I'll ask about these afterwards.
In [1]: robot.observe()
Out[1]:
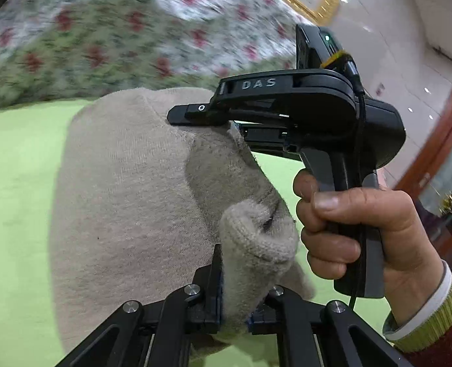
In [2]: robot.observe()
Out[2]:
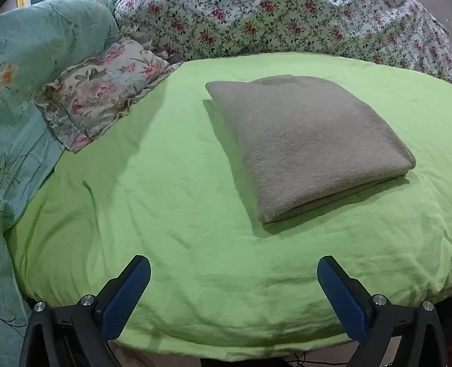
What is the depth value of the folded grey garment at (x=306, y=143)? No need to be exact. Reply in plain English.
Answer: Looks like 9 inches.
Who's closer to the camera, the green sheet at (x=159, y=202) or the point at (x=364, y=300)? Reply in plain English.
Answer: The point at (x=364, y=300), I think.
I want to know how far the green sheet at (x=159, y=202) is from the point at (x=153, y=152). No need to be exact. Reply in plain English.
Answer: ~5 inches
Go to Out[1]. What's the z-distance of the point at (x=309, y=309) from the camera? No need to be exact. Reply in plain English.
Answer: I'd estimate 2 inches.
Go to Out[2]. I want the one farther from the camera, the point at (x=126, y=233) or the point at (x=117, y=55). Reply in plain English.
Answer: The farther one is the point at (x=117, y=55).
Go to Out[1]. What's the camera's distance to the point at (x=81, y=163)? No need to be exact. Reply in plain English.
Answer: The point at (x=81, y=163) sits about 6 inches away.
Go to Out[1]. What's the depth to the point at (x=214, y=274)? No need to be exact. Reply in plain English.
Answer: Somewhere near 3 inches.
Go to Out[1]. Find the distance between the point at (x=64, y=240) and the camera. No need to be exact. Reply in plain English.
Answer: I'd say 5 inches.
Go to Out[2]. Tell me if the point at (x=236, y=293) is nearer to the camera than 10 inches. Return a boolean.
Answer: True
